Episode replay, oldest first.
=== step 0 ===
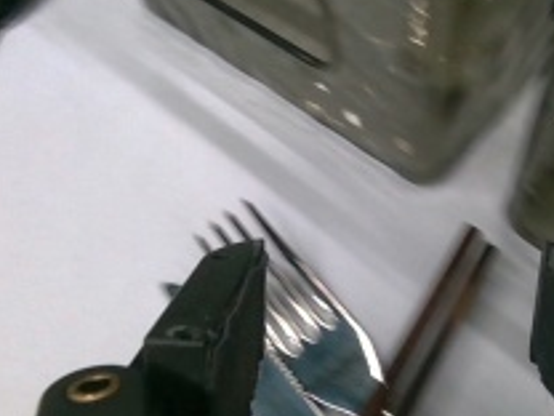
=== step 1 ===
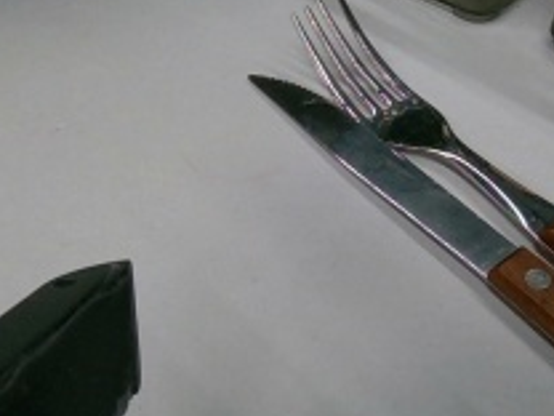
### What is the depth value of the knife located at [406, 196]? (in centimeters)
15.8 cm

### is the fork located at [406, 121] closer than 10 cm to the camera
No

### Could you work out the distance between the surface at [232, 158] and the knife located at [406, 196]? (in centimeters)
5.3 cm

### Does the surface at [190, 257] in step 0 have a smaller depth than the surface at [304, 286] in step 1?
No

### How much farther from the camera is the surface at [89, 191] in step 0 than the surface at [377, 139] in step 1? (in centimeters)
3.2 cm

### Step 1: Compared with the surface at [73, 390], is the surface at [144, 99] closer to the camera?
No

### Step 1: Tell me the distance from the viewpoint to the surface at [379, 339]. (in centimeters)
13.3 cm

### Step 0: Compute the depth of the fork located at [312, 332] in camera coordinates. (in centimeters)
16.1 cm

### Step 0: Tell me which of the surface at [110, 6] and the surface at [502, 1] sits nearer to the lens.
The surface at [502, 1]

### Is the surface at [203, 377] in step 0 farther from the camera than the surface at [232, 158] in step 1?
No

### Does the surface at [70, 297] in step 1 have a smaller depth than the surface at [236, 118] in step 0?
Yes

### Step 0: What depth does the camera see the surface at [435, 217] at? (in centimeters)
17.2 cm

